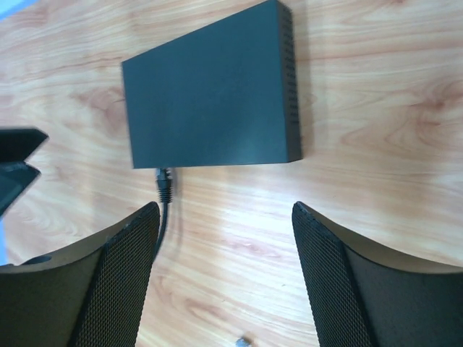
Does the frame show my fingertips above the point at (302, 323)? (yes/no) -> Yes
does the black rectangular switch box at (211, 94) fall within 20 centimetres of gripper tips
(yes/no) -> Yes
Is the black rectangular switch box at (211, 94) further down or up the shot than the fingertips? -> Up
